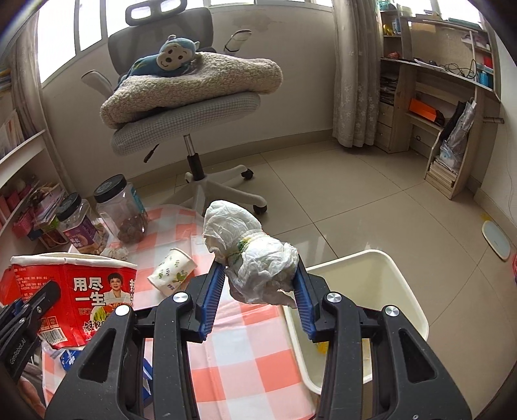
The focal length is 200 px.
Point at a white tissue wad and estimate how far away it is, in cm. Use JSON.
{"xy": [261, 264], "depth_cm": 9.4}
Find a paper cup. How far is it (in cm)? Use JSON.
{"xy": [178, 264], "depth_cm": 31.3}
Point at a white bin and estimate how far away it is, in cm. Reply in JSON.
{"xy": [368, 277], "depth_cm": 36.2}
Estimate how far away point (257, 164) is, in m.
1.229
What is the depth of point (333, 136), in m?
1.308
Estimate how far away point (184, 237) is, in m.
0.426
